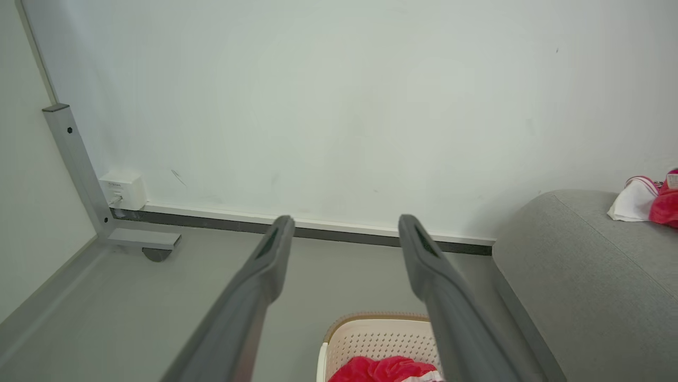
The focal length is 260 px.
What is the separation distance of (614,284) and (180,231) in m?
1.009

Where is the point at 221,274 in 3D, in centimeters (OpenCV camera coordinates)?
(-30.5, 18.8, 67.6)

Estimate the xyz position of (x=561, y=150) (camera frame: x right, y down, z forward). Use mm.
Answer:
(599, -137, 676)

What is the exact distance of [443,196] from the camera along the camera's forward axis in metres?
0.753

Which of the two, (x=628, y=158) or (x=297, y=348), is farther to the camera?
(x=628, y=158)

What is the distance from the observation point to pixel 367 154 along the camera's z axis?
0.682 metres

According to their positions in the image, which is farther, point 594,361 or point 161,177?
point 161,177

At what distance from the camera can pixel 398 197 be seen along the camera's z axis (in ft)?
2.476

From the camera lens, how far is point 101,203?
1.962 feet

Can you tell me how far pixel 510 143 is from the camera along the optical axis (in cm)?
66.6

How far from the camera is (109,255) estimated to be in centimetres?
67.1

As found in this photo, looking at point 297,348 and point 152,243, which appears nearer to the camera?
point 297,348

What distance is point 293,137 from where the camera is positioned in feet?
2.158

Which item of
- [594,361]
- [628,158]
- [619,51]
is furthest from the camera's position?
[628,158]

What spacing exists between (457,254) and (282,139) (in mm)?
661

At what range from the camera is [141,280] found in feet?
2.061

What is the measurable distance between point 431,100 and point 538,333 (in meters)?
0.563

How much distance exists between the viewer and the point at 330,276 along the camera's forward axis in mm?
723

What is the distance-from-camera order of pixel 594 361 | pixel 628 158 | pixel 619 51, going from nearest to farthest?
pixel 594 361 < pixel 619 51 < pixel 628 158

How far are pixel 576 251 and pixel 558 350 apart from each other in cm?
19.4

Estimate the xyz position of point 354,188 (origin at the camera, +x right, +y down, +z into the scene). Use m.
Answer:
(0.044, -0.038, 0.738)

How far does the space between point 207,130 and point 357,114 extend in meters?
0.377

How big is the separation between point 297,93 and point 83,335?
0.684 meters
